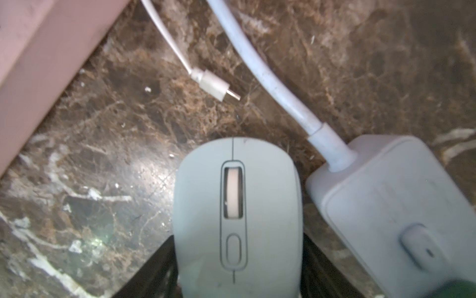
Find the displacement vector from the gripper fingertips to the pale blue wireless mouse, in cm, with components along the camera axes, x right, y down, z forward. (-0.1, -2.9, -2.8)
